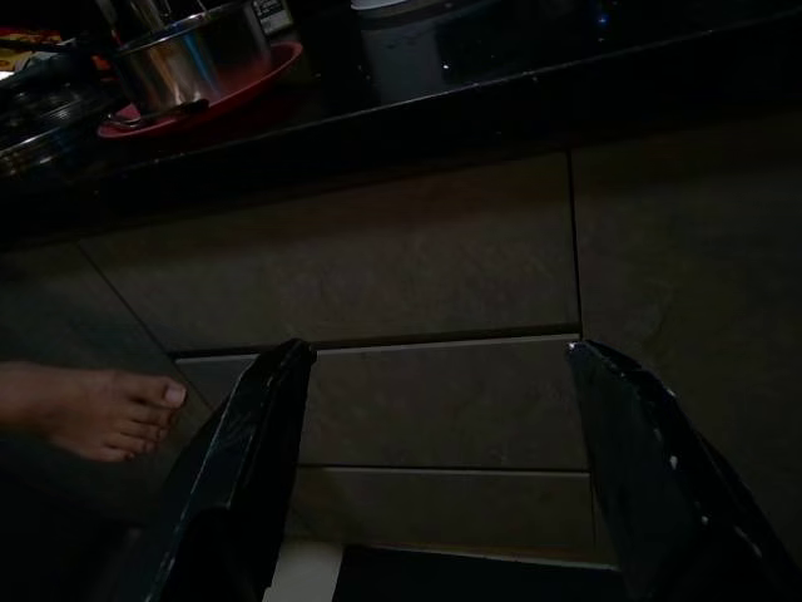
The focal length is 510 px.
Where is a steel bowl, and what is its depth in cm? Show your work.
Position in the image: (209, 55)
Endpoints: (126, 91), (263, 33)
Span in the image = sqrt((263 - 126)^2 + (91 - 33)^2) = 149 px
Physical span: about 13.8 cm
Depth = focal length * physical span / span in the image = 510 * 13.8 / 149 = 47.2 cm
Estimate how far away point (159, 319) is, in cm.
59.6
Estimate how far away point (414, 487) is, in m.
0.735
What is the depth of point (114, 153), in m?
0.495
